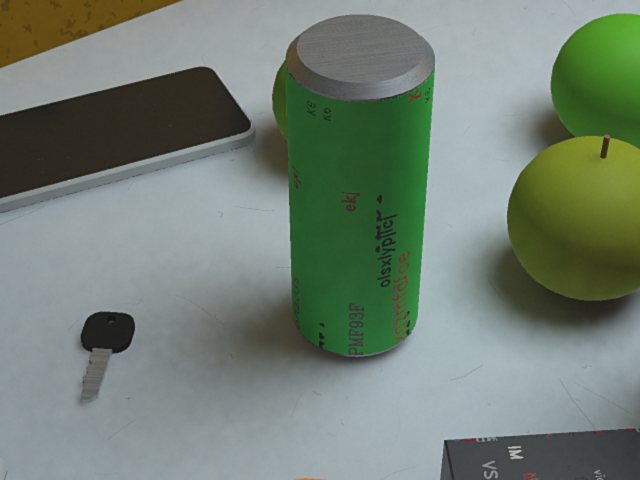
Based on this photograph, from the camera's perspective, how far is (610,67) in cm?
54.9

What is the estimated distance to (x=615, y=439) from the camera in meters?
0.419

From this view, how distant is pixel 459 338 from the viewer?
49.7 cm

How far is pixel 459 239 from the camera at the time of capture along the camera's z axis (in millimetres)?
544

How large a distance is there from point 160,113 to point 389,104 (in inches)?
8.99

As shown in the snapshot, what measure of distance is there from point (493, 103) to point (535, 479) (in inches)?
10.59

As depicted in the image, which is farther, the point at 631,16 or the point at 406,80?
the point at 631,16

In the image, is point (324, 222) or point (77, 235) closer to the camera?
point (324, 222)

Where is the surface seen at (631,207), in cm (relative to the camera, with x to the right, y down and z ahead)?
(12.3, -1.3, 47.1)

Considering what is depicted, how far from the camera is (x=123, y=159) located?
0.577 meters

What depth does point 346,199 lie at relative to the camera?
0.430 meters

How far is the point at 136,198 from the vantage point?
568 mm

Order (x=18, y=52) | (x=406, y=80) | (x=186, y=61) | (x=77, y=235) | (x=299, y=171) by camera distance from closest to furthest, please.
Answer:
(x=406, y=80) → (x=299, y=171) → (x=77, y=235) → (x=186, y=61) → (x=18, y=52)

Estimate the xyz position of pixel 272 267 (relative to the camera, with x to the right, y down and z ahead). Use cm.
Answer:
(-2.1, 1.2, 53.1)

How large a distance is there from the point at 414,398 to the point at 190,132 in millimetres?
197

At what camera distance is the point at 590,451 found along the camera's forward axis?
415 mm

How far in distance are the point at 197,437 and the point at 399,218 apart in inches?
4.52
